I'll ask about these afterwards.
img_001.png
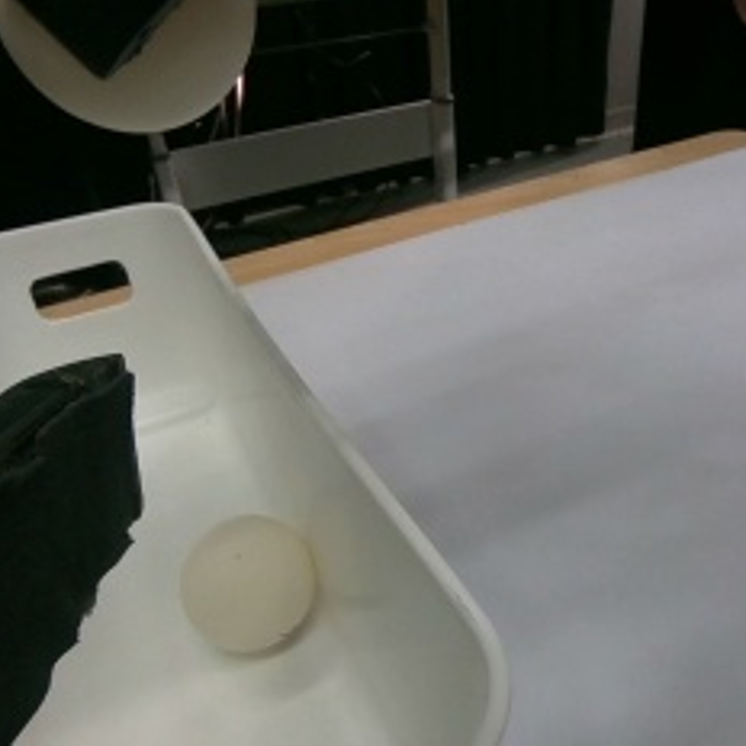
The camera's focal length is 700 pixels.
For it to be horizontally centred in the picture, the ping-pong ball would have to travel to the right.
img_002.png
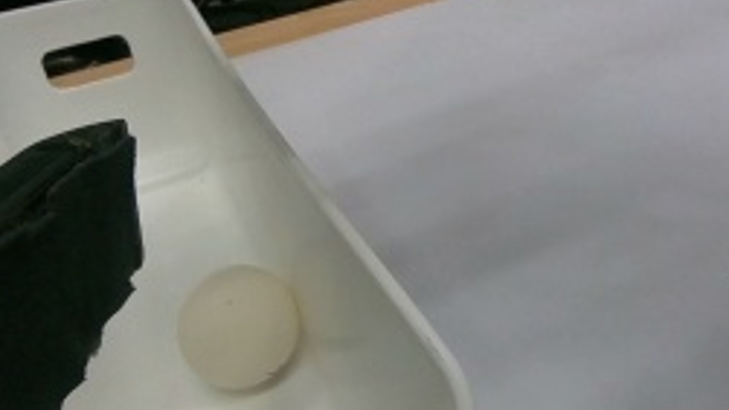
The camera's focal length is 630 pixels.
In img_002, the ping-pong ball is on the left.
